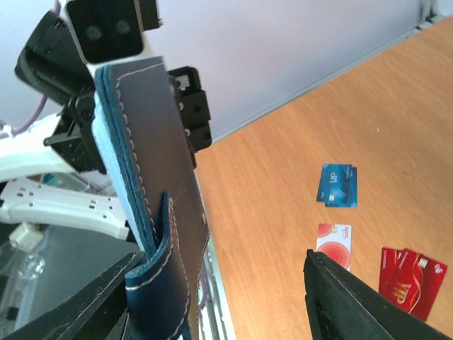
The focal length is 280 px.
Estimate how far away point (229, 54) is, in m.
0.656
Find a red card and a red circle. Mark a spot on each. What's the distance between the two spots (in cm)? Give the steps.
Red card: pixel (391, 255), depth ~ 41.4 cm
Red circle: pixel (335, 251), depth ~ 45.2 cm
Gap in the image plane ~ 6.9 cm
Depth gap = 45.2 - 41.4 = 3.8 cm
Total distance = sqrt(gap in the image plane**2 + depth gap**2) = sqrt(6.9**2 + 3.8**2) = 7.9 cm
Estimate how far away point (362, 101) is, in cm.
60.0
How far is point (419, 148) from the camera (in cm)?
48.8
